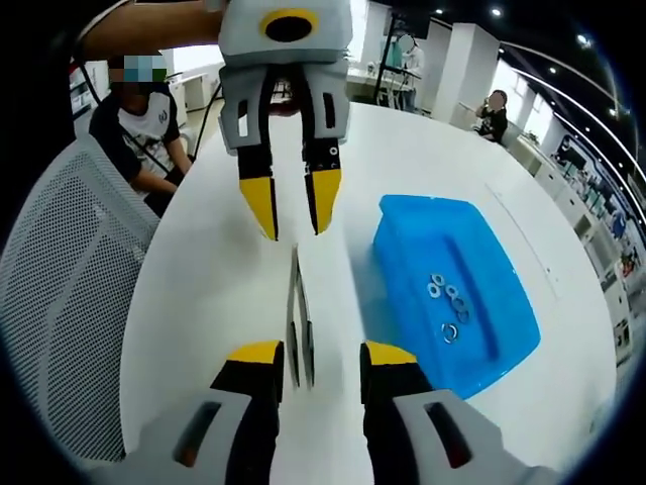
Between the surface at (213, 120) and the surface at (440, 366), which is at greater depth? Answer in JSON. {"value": "surface at (213, 120)"}
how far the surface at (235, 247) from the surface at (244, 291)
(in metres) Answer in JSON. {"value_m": 0.049}
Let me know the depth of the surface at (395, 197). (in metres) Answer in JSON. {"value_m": 0.178}
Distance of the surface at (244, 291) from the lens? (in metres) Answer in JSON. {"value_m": 0.165}
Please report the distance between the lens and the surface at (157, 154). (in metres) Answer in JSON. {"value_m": 0.585}
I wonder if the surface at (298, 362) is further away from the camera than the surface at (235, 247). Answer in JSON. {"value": false}
